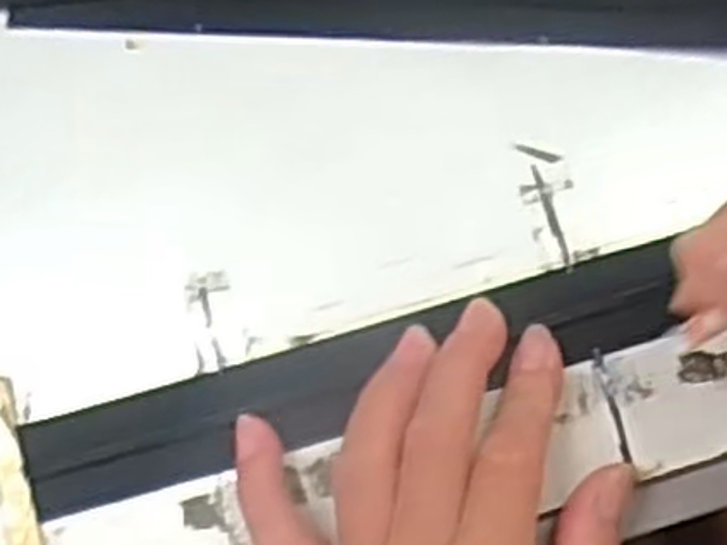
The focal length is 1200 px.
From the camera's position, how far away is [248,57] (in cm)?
40.9

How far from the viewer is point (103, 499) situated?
383mm

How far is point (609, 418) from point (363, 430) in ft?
0.26

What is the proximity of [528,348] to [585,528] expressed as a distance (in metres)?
0.06

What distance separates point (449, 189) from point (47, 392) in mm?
141

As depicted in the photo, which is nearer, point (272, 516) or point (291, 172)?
point (272, 516)

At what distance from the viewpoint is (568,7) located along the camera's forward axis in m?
0.40

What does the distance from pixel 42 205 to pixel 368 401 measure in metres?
0.13

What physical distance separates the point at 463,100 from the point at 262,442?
0.423 ft

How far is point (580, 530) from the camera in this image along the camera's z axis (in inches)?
13.62

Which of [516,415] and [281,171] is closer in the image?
[516,415]

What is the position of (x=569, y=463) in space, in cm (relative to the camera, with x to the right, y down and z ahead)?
(6.4, 5.9, 36.4)

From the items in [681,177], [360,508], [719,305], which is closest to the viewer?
[719,305]

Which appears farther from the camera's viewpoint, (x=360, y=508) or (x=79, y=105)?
(x=79, y=105)

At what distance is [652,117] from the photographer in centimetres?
38.8

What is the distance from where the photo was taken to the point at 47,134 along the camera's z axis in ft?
1.34

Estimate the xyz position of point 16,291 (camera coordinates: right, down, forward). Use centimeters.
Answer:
(-10.9, 0.6, 40.0)

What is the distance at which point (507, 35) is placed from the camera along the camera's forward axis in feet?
1.32

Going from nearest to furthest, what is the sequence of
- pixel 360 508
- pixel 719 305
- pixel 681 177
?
1. pixel 719 305
2. pixel 360 508
3. pixel 681 177

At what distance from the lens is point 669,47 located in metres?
0.39

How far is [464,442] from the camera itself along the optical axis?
0.34m

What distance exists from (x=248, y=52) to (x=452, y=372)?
0.13 m

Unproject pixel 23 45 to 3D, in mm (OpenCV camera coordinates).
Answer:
(-111, -75, 416)
